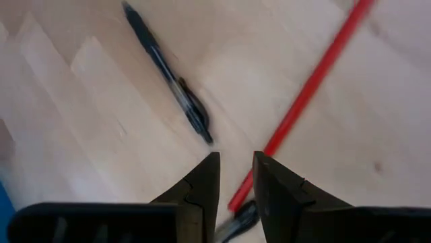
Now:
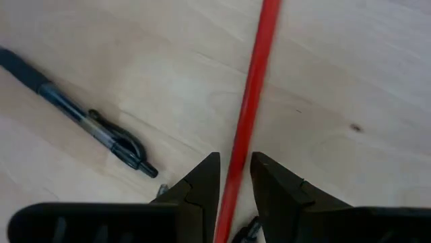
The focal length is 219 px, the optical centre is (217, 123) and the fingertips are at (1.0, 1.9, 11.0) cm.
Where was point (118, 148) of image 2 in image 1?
[192, 113]
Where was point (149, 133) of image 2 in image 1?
[217, 110]
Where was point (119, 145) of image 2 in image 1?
[193, 111]
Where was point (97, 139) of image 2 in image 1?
[178, 101]
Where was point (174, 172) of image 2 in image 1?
[223, 144]
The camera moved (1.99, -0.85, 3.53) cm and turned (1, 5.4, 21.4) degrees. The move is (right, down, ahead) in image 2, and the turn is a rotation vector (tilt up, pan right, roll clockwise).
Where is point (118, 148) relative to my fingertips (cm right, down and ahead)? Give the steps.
In image 1: (192, 113)
Lens distortion: small
With the camera's turn undone = (192, 113) rotated by (-1, -5.4, -21.4) degrees = (170, 130)
Disparity in x = 170 - 118 = 52 px
Pixels from centre = 170 - 217 = -47 px
Depth = (focal length * move right - pixels from centre * move ahead) / disparity = (219 * 1.99 - (-47) * 3.53) / 52 = (435.81 - (-165.91)) / 52 = 601.72 / 52 = 11.6 cm
Right of the camera = (x - centre x) * depth / focal length = (118 - 217) * 11.6 / 219 = -5.2 cm
Down from the camera = (y - centre y) * depth / focal length = (148 - 123) * 11.6 / 219 = 1.3 cm
From the fingertips = (right, down, depth) - fingertips = (-5.2, 1.3, 11.6) - (1.0, 1.9, 11.0) = (-6.2, -0.6, 0.6) cm
Between the fingers? no
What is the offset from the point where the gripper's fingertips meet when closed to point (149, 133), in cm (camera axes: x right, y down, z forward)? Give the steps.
In image 1: (217, 110)
Lens distortion: small
With the camera's turn undone = (217, 110) rotated by (-1, -5.4, -21.4) degrees = (193, 118)
Disparity in x = 193 - 149 = 44 px
Pixels from centre = 193 - 217 = -24 px
Depth = (focal length * move right - pixels from centre * move ahead) / disparity = (219 * 1.99 - (-24) * 3.53) / 44 = (435.81 - (-84.72)) / 44 = 520.53 / 44 = 11.8 cm
Right of the camera = (x - centre x) * depth / focal length = (149 - 217) * 11.8 / 219 = -3.7 cm
Down from the camera = (y - centre y) * depth / focal length = (133 - 123) * 11.8 / 219 = 0.5 cm
From the fingertips = (right, down, depth) - fingertips = (-3.7, 0.5, 11.8) - (1.0, 1.9, 11.0) = (-4.7, -1.4, 0.8) cm
Between the fingers? maybe
